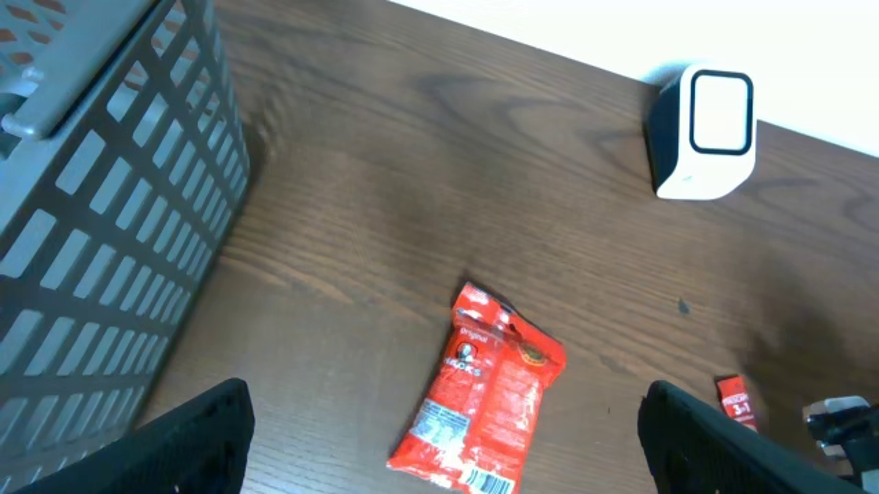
Laterally, the larger red snack bag located at column 462, row 450 lies away from the gripper tips by 0.6 inches right.
The distance from the fingertips to the grey basket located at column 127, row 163 is 7.6 inches.
Along where the gripper points, the separation between its tips and the larger red snack bag located at column 462, row 450 is 7.1 inches.
